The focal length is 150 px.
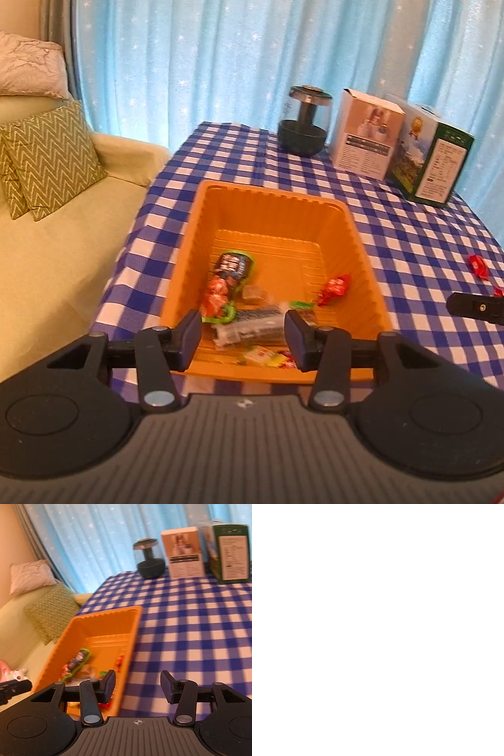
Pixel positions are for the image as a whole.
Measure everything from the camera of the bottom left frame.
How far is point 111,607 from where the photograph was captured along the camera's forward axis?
557 millimetres

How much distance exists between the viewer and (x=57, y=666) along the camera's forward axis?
1.179 ft

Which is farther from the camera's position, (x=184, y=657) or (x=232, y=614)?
(x=232, y=614)

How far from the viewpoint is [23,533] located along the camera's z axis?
1191 mm

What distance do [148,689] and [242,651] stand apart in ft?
0.691

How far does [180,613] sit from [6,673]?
1.268 metres

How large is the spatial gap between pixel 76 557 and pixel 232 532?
1.200 metres

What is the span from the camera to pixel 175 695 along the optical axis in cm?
8.7

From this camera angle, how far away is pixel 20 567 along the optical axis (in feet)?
3.897

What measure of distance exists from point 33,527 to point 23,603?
75.8 cm

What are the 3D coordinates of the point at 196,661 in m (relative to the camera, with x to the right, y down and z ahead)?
(0.139, 0.062, 0.287)

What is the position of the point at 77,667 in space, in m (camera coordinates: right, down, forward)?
(-0.119, 0.090, 0.363)

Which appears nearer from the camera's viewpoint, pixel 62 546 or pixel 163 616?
pixel 163 616

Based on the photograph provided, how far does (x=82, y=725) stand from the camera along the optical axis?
0.177 ft

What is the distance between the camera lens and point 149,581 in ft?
2.074

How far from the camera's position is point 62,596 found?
4.136 feet

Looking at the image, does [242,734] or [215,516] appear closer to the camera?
[242,734]
